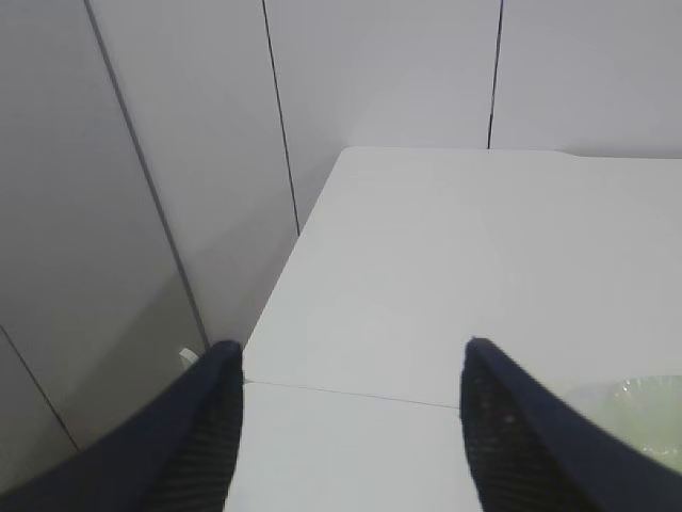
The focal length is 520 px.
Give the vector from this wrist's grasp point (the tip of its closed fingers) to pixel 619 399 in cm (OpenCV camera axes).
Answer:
(24.8, 11.3, 35.5)

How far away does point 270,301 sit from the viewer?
2.229 feet

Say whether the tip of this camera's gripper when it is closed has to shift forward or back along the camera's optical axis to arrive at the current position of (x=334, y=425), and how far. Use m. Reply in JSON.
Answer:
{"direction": "forward", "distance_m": 0.393}

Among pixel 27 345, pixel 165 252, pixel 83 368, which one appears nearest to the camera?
pixel 27 345

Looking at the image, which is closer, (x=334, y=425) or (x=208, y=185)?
(x=334, y=425)

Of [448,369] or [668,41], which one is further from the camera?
[668,41]

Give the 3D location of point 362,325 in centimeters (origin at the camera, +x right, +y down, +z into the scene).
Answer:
(2.6, 10.5, 62.9)

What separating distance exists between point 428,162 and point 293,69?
1.012 feet

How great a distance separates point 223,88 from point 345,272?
0.53 m

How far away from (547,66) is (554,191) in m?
0.22

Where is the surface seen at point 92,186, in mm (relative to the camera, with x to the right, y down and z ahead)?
(-500, -104, 1058)

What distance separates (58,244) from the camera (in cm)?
100.4

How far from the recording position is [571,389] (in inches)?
20.91

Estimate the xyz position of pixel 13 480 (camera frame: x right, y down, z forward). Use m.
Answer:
(-0.598, 0.441, 0.961)

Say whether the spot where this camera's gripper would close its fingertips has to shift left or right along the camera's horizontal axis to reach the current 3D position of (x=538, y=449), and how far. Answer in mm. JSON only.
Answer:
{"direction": "right", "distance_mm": 27}

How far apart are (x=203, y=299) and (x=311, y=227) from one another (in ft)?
2.31

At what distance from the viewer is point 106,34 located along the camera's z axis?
3.369ft

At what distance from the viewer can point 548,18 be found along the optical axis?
85.7 centimetres

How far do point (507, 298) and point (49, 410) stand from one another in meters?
0.91

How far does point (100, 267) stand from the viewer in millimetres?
1109

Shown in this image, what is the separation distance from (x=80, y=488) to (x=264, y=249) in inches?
47.68

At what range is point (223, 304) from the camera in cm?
141.2

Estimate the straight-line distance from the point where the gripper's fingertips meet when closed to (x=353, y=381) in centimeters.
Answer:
45.4

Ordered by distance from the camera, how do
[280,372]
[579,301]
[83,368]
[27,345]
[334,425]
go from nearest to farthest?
[334,425]
[280,372]
[579,301]
[27,345]
[83,368]

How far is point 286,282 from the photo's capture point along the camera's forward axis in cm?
71.1

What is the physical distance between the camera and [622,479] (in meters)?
0.07

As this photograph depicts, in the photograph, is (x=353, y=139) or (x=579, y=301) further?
(x=353, y=139)
